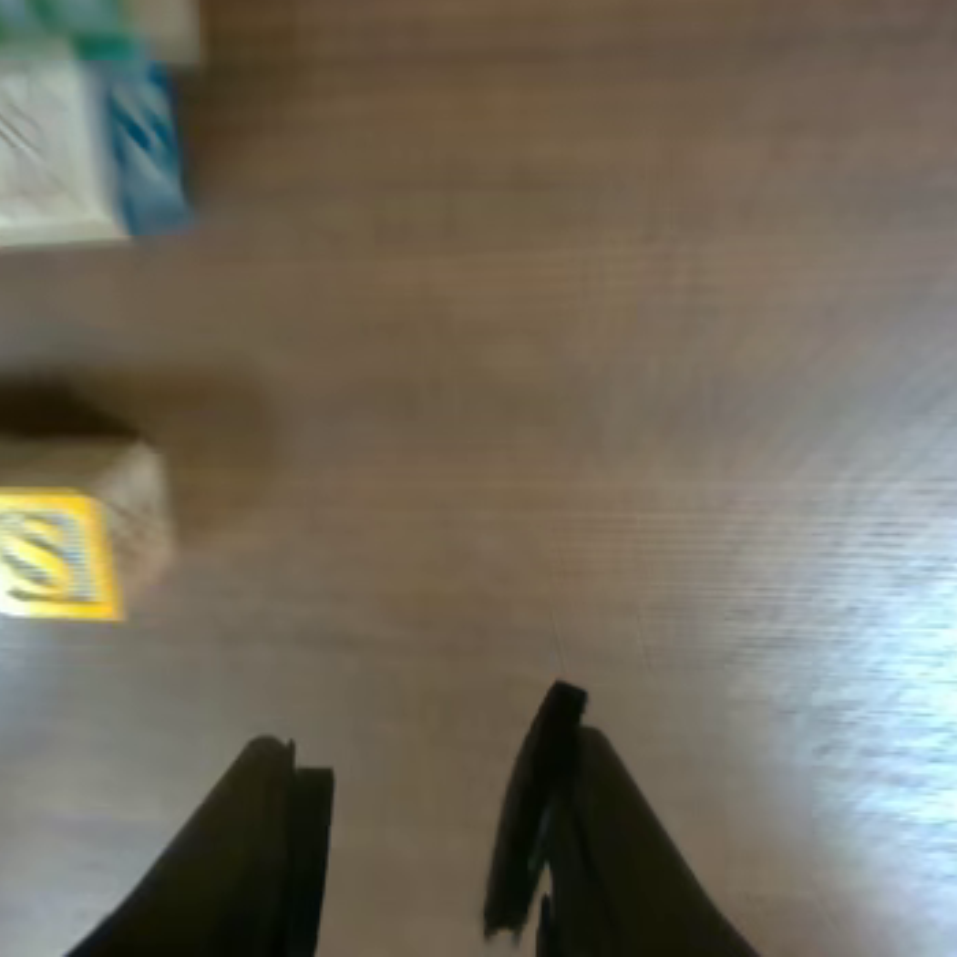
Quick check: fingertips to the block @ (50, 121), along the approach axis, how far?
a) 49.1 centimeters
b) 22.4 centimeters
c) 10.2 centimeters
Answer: c
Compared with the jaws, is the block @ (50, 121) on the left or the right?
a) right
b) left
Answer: b
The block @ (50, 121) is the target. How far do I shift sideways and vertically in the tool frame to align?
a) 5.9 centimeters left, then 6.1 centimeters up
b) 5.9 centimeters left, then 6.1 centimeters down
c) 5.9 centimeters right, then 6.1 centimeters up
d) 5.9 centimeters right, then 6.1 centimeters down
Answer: a
